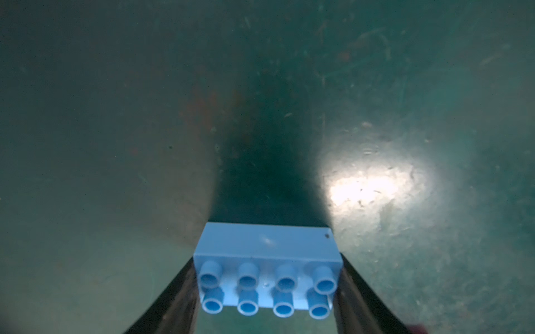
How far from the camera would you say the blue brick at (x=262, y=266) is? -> 78 millimetres
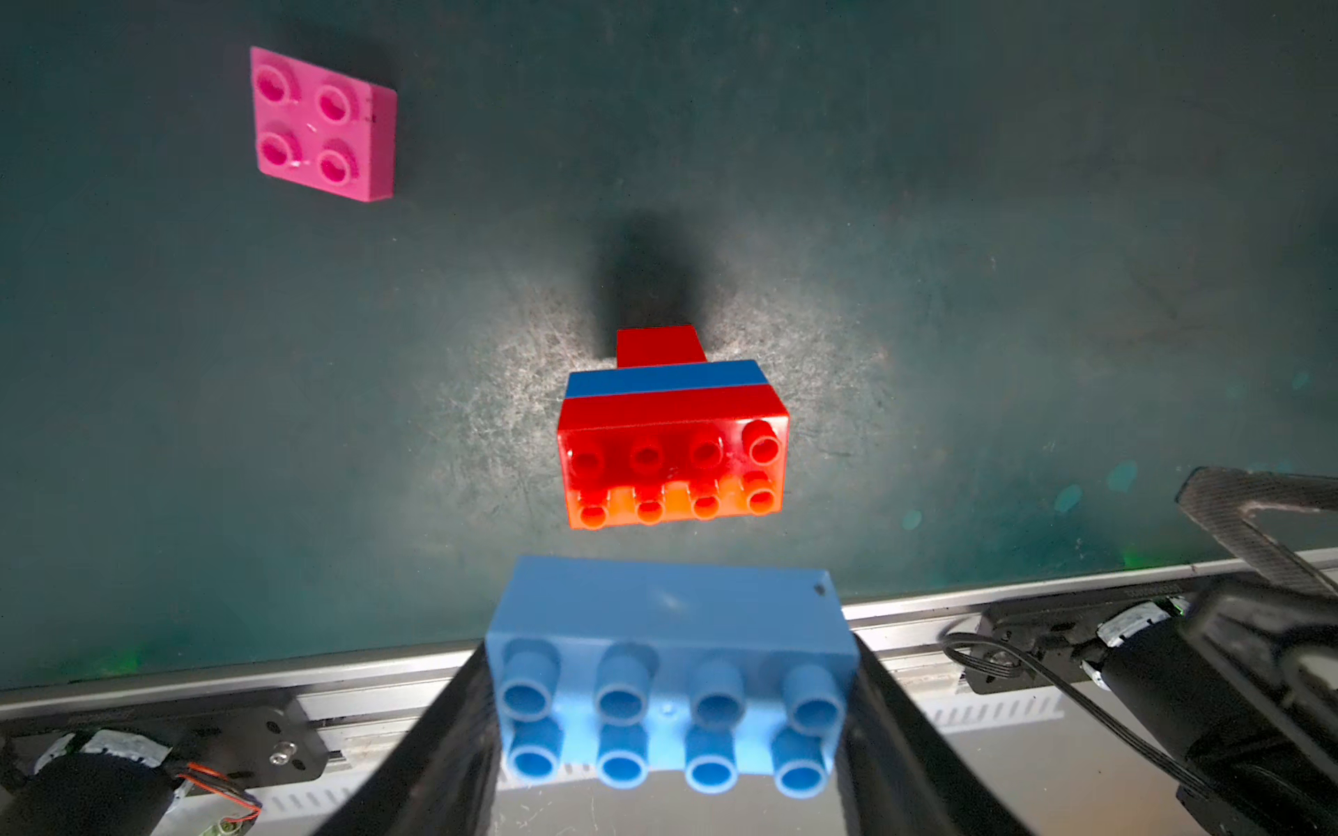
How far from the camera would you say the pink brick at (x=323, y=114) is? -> 136 millimetres
